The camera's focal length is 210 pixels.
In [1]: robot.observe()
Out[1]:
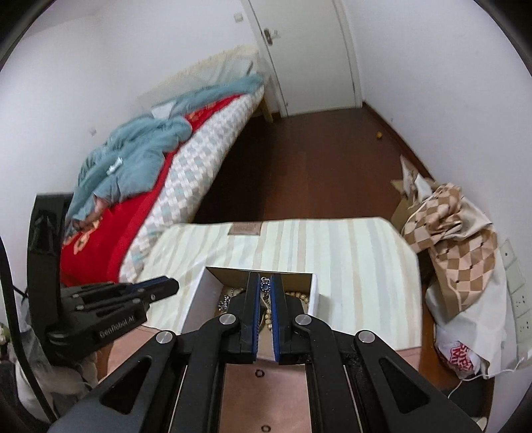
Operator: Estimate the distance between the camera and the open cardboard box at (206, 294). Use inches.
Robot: roughly 12.3 inches
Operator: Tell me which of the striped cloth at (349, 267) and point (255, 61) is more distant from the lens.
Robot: point (255, 61)
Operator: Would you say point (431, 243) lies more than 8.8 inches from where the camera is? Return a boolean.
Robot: true
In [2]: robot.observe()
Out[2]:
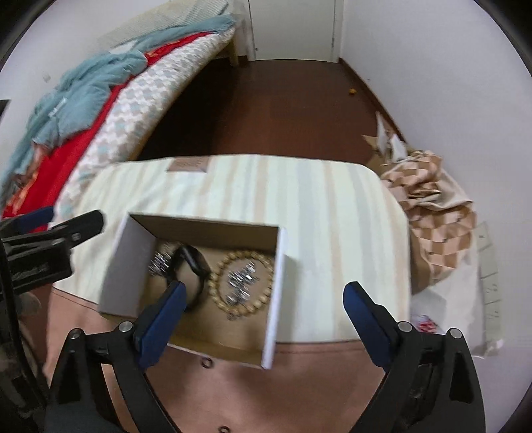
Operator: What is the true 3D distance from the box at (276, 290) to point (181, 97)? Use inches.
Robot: roughly 66.4 inches
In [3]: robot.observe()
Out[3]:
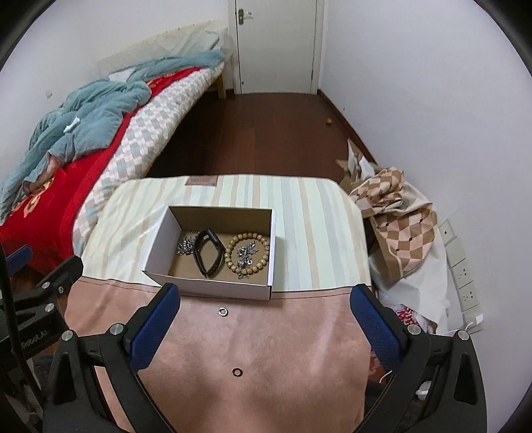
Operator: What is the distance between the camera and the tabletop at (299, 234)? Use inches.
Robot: roughly 14.1 inches
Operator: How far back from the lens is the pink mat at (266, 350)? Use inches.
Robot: roughly 9.7 inches
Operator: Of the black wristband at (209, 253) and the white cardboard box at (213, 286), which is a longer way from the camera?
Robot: the black wristband
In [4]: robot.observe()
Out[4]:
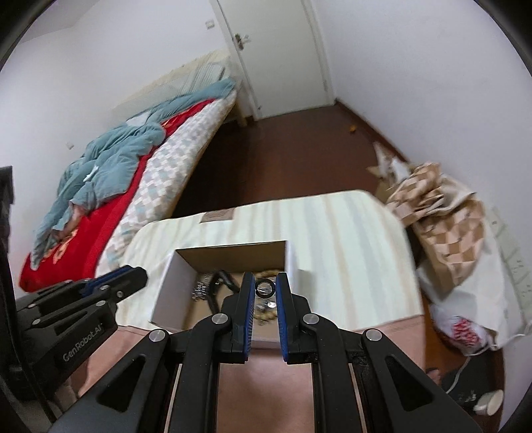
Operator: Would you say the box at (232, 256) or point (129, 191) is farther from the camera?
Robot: point (129, 191)
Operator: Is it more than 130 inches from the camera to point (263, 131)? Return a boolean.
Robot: false
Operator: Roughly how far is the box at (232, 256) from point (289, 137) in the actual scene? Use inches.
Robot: roughly 60.0 inches
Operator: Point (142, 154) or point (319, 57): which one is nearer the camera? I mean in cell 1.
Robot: point (142, 154)
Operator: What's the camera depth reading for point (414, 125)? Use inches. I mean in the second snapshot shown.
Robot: roughly 28.4 inches
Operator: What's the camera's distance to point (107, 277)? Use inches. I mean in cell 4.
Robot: roughly 5.1 inches
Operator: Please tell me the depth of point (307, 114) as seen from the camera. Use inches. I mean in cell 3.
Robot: roughly 62.3 inches
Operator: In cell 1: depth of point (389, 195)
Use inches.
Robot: roughly 37.3 inches
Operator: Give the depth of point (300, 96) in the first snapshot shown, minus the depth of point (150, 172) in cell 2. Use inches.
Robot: 59.9 inches
